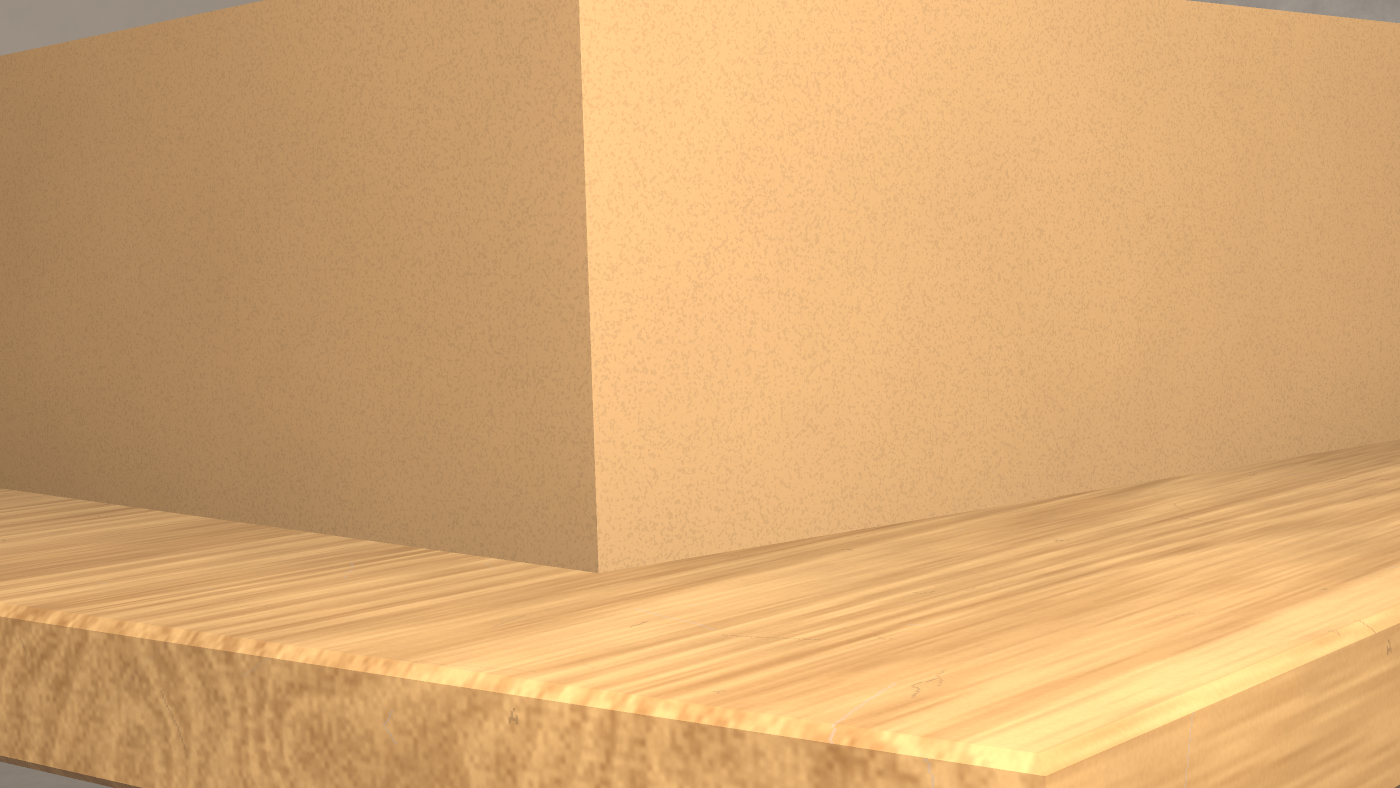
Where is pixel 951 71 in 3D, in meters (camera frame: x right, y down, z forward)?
(0.056, -0.072, 0.458)

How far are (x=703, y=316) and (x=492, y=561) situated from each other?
0.065 metres

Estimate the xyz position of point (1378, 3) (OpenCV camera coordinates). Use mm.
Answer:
(1101, -633, 3344)

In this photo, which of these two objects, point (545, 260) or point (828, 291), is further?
point (828, 291)

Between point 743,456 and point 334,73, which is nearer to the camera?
point 743,456

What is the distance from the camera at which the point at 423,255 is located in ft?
1.399

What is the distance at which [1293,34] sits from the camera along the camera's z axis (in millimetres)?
554

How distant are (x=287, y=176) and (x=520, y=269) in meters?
0.086

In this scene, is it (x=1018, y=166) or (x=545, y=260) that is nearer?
(x=545, y=260)

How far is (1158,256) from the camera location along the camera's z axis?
0.514 metres

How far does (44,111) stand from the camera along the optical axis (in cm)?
54.7

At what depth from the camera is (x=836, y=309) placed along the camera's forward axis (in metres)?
0.435

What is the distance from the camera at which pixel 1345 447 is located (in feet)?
1.899

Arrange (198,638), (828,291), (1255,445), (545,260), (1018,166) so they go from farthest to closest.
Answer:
1. (1255,445)
2. (1018,166)
3. (828,291)
4. (545,260)
5. (198,638)

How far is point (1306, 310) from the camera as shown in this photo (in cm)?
56.3

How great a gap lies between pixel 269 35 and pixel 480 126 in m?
0.081

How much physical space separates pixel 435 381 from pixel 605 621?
0.103 meters

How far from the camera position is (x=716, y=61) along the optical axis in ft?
1.343

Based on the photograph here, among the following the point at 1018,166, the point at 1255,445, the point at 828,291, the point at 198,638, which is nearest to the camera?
the point at 198,638

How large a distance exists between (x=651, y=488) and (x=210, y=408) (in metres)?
0.144

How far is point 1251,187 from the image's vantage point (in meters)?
0.542

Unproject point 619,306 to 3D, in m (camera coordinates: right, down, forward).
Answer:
(-0.015, -0.017, 0.394)

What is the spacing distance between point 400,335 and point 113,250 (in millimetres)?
127
